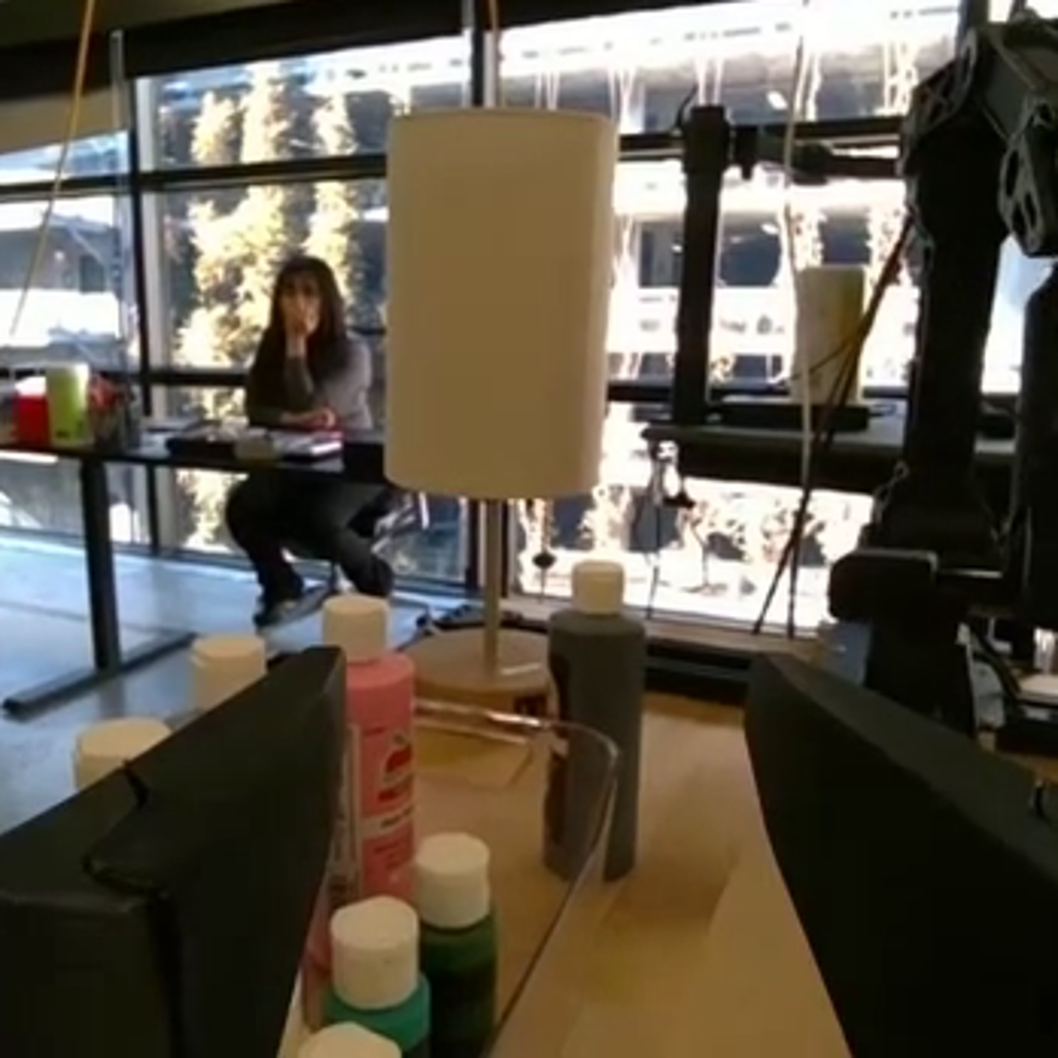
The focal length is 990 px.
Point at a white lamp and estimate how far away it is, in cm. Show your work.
Location: (500, 171)
Endpoints: (489, 694), (504, 110)
Apparent span = √((504 − 489)² + (694 − 110)²) = 584 px
Physical span ≈ 38.4 cm
Distance from the camera = focal length × physical span / apparent span = 990 × 38.4 / 584 = 65.1 cm
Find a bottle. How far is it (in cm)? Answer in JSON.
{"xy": [597, 649], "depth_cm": 48.5}
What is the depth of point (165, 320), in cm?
399.6
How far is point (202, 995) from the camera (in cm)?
6.5
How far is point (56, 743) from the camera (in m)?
2.56
